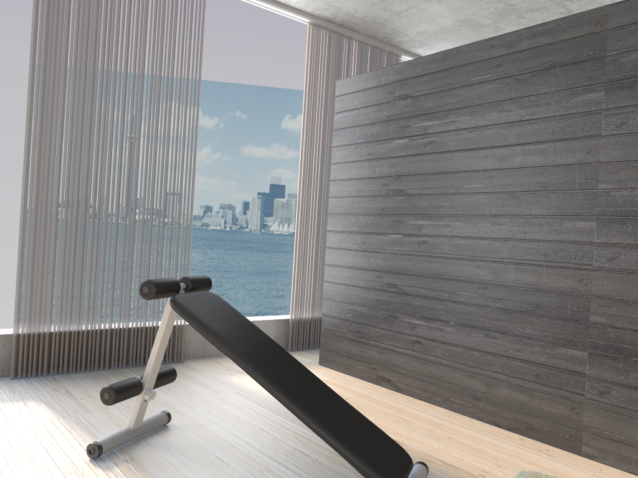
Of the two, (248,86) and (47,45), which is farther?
(248,86)

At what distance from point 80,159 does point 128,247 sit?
2.10ft

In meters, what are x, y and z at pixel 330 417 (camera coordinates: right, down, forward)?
(0.04, 0.67, 2.08)

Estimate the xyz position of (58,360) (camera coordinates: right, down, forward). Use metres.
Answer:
(-1.63, 0.76, 3.47)

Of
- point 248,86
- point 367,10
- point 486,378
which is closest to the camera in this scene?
point 486,378

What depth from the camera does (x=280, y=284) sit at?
109 ft

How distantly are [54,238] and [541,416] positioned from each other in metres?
2.95

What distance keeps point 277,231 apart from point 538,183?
1208 inches

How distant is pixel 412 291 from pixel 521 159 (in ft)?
3.44

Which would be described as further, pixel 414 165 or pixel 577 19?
pixel 414 165

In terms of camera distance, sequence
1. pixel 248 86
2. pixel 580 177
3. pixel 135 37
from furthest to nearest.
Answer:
pixel 248 86 → pixel 135 37 → pixel 580 177

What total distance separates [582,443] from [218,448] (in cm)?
170

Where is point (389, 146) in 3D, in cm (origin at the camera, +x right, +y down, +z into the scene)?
(47, -62, 369)

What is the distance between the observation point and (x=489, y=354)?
119 inches

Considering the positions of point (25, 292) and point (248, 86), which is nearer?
point (25, 292)

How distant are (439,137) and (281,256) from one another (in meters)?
30.2

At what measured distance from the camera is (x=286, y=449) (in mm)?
2474

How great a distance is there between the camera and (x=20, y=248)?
3.28 m

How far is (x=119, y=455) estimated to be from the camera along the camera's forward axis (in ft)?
7.55

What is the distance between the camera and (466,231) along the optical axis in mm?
3173

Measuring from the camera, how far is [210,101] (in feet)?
107

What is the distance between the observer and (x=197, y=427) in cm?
268

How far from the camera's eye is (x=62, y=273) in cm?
343
